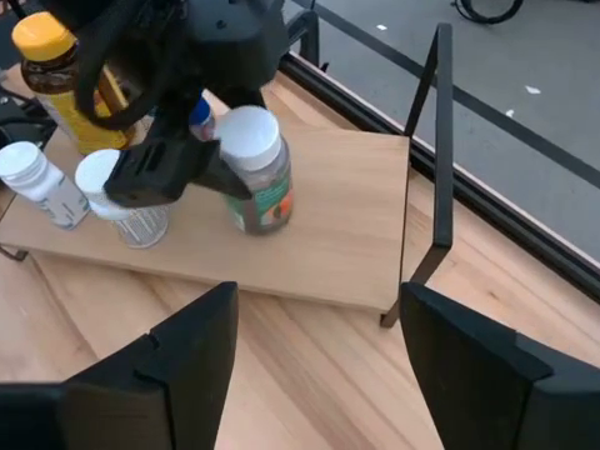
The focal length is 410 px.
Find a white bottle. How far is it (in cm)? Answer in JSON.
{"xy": [29, 174], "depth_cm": 34.3}
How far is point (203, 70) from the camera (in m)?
0.248
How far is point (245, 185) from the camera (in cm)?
31.9
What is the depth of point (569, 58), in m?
1.753
